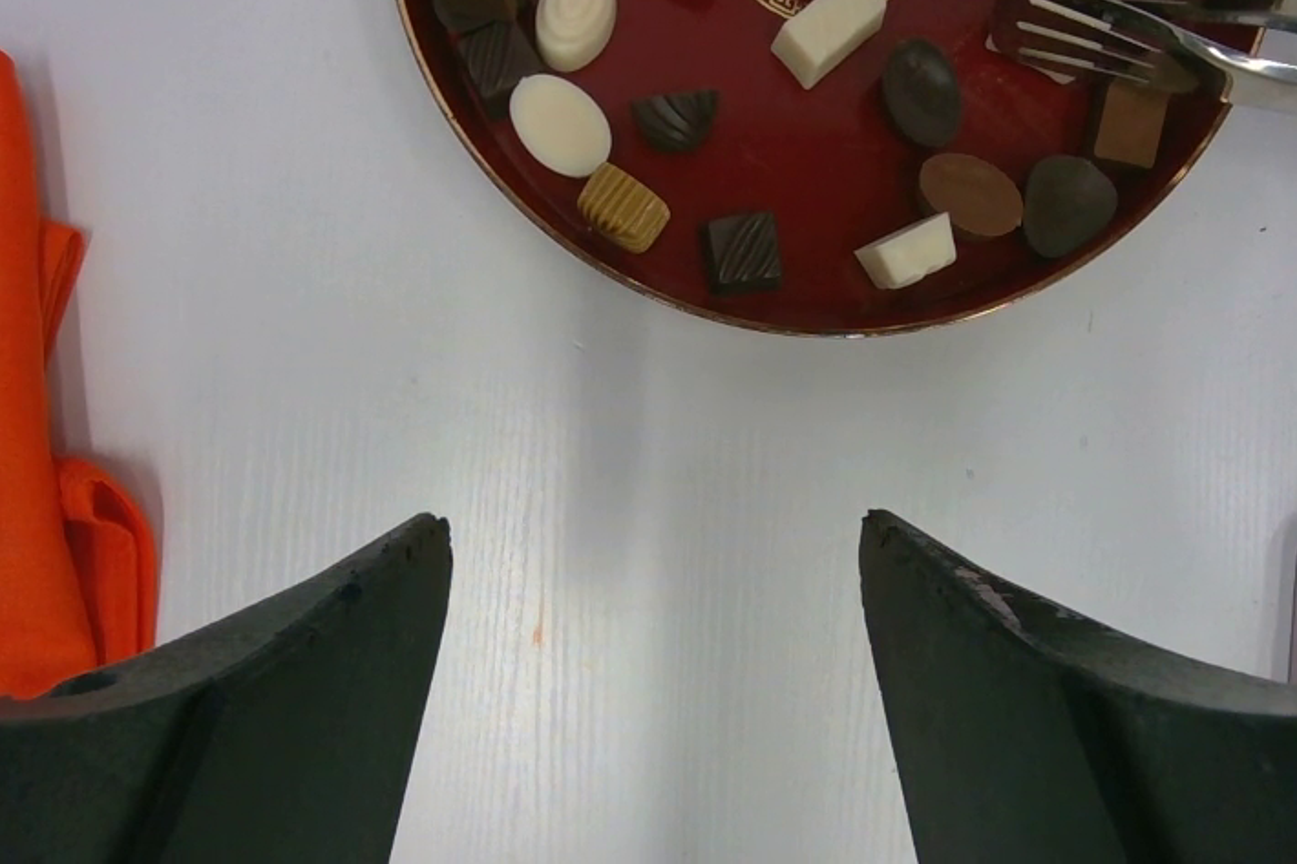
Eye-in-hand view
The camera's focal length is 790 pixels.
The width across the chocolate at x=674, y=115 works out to 25 millimeters.
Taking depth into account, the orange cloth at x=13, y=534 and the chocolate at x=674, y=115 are 263 millimeters apart.
